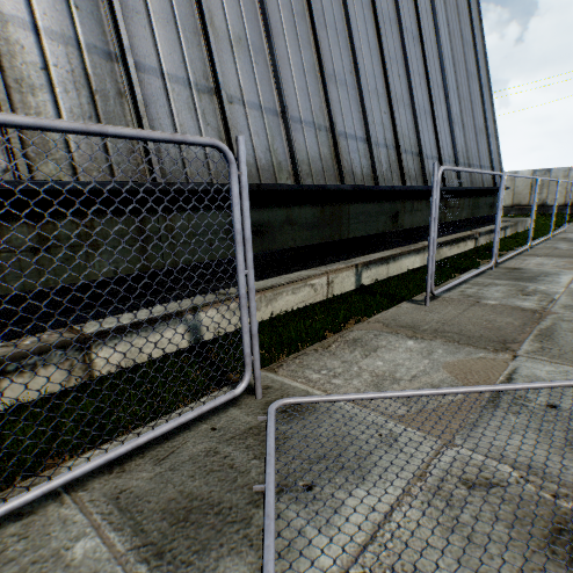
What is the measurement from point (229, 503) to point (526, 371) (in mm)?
3144

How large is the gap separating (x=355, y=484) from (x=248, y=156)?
5.42m

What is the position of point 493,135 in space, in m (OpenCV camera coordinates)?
(9.39, -6.80, 16.97)

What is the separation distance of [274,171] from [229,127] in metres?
1.11

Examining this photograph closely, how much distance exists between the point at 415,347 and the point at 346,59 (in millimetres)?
7374

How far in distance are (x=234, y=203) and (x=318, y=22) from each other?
23.8 feet

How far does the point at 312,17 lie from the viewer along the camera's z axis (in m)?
7.87

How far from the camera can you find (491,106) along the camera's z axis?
56.0 feet

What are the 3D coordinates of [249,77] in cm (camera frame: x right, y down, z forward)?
(-61, -354, 655)

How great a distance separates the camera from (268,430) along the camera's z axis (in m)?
2.77

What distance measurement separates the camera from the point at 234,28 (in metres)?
6.43

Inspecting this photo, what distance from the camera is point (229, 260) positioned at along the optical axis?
6.03 m

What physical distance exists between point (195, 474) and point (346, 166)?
289 inches

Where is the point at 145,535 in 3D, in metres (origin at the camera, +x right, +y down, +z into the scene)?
(-0.77, 1.36, 1.97)

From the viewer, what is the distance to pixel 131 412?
3233mm

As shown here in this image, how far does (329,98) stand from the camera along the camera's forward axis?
7.96 meters

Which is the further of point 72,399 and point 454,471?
point 72,399

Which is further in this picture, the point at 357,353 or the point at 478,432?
the point at 357,353

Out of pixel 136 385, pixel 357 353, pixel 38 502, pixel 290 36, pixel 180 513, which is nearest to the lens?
pixel 180 513

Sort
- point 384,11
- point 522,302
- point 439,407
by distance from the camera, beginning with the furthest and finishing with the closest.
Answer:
point 384,11 → point 522,302 → point 439,407

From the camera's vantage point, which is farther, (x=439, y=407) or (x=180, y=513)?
(x=439, y=407)

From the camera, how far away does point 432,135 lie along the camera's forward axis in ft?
39.2

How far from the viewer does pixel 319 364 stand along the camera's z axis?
4.01m
